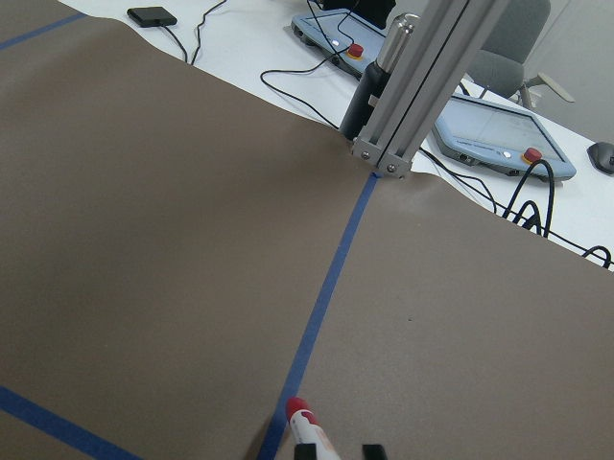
| nearer the camera, the spot at <469, 189> or the spot at <61, 171> | The spot at <61, 171> |
| distant one of the spot at <204, 291>, the spot at <555, 304> | The spot at <555, 304> |
| the spot at <172, 103> depth | 0.468 m |
| depth order the spot at <491, 204> vs the spot at <4, 90> - farther | The spot at <491, 204> |
| line length the spot at <491, 204> to the spot at <469, 189> | 0.044 m |
